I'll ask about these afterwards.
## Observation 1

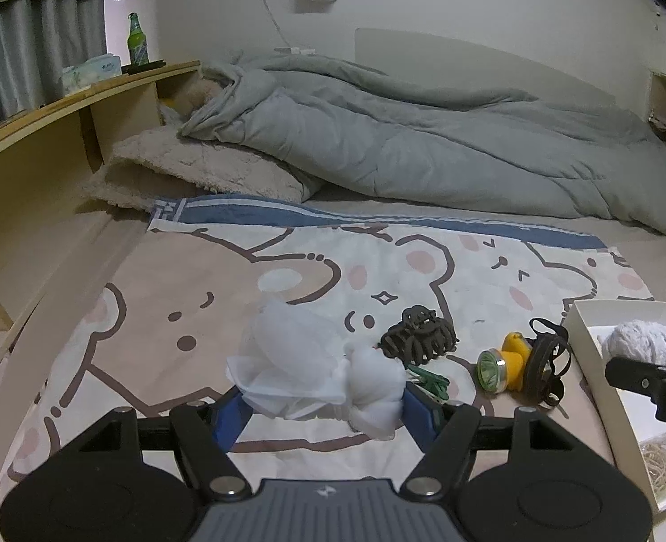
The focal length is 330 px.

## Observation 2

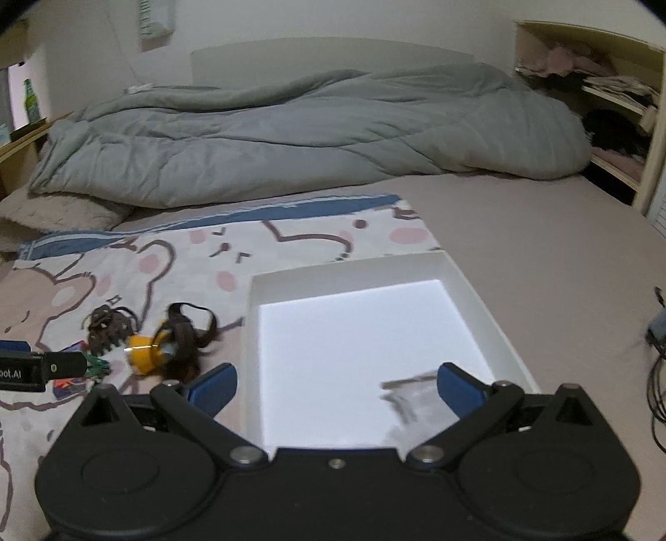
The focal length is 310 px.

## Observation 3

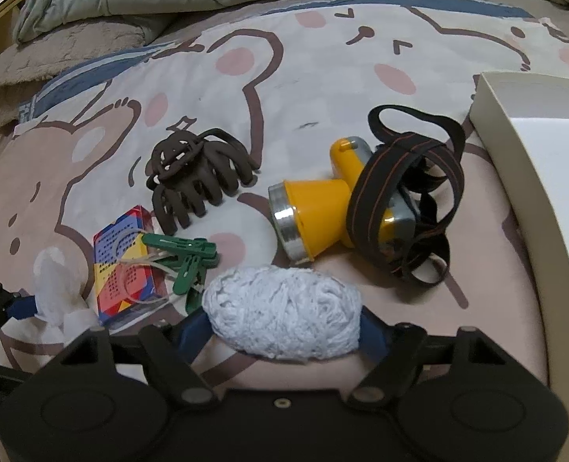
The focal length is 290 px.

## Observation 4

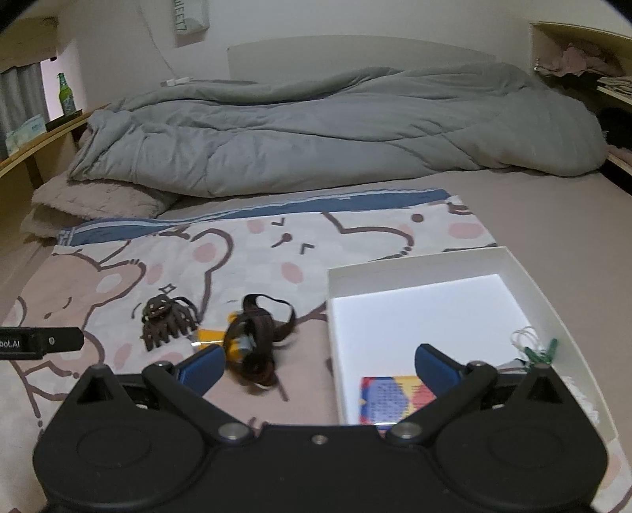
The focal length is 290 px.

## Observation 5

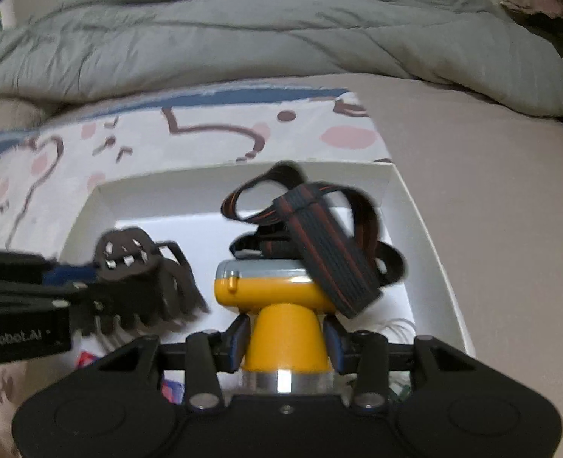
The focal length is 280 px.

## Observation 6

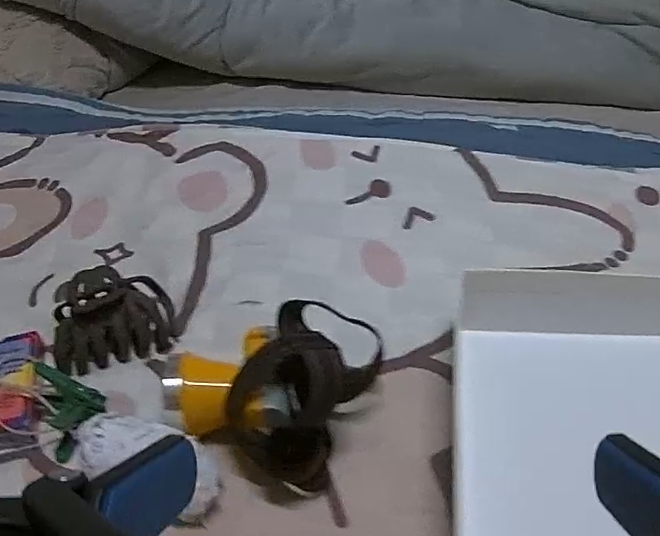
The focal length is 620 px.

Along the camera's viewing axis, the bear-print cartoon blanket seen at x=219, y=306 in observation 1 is 42.5 centimetres out.
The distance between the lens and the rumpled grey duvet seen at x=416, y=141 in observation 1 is 69.9 centimetres.
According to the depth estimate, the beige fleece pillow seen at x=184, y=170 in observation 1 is 55.5 centimetres from the camera.
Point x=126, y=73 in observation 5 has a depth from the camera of 44.1 centimetres.
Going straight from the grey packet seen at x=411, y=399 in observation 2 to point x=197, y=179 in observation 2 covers 63.9 centimetres.
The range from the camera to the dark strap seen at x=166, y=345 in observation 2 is 29.9 centimetres.
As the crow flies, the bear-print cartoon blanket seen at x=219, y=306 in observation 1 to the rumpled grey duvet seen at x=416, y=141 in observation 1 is 55.3 centimetres.
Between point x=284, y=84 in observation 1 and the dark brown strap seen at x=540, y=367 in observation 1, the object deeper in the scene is point x=284, y=84 in observation 1.
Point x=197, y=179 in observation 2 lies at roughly 63.0 centimetres from the camera.
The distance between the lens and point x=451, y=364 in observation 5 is 6.6 centimetres.
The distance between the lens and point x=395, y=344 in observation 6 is 39.6 centimetres.
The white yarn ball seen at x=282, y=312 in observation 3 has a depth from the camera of 11.2 centimetres.
